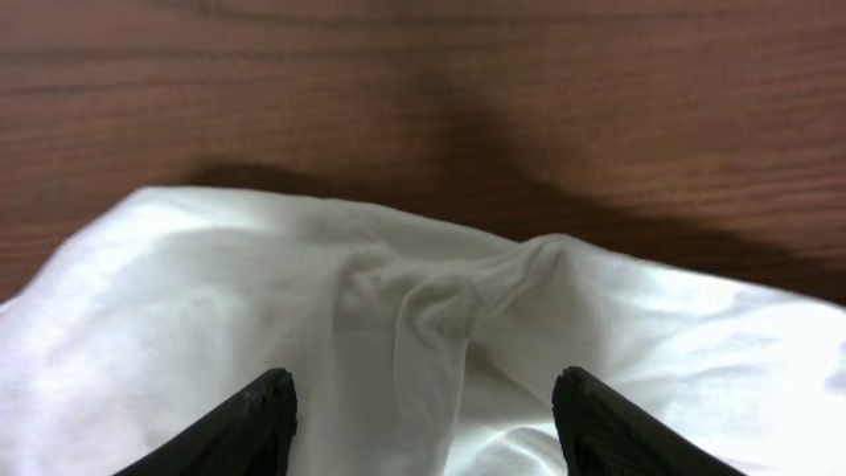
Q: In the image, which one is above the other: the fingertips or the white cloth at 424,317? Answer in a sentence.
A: The white cloth at 424,317 appears above the fingertips in the image.
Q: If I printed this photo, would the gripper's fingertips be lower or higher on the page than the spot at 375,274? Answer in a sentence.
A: In the photo, the gripper's fingertips appear lower than the spot at 375,274.
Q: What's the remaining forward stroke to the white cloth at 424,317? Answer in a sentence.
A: Looking down the gripper's axis, the fingertips are behind the white cloth at 424,317 by 1.7 in.
